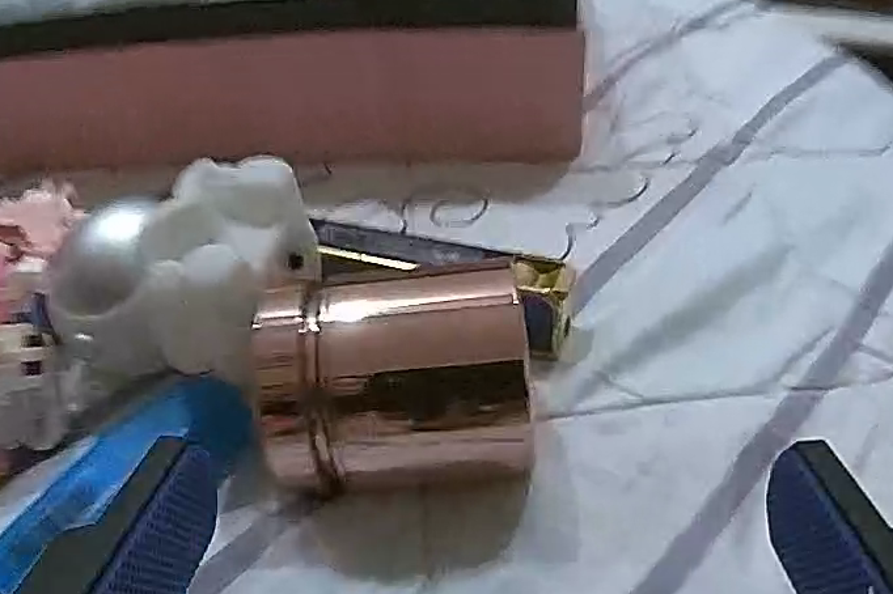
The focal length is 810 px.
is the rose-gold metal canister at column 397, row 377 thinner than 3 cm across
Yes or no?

No.

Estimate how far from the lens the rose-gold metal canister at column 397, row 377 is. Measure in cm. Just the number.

14.4

